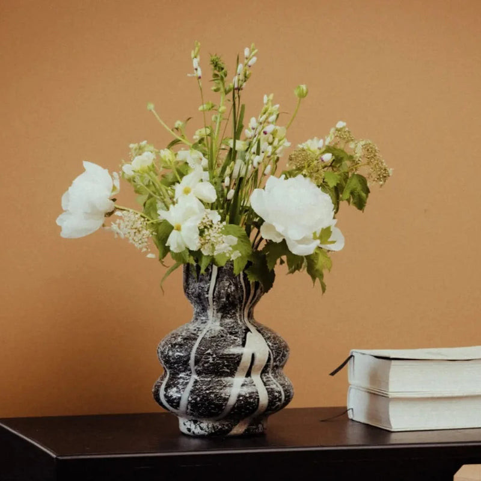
Comparing the vase base and the flower arrangement, the one that measures more along its longest axis is the flower arrangement.
Tip to tip, the vase neck measures about 0.1m.
Taking depth into account, the flower arrangement located at (232, 186) and the vase base located at (221, 427) are 0.3m apart.
In camera coordinates, the white peony located at (296, 213) has a depth of 1.3m.
